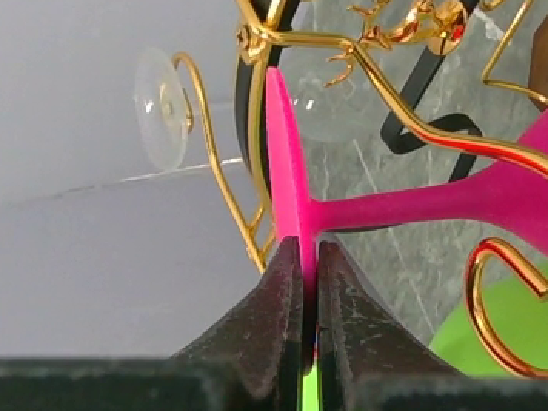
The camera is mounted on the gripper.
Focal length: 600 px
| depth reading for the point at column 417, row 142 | 27.7 cm |
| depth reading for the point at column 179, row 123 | 32.7 cm |
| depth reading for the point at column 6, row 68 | 50.1 cm |
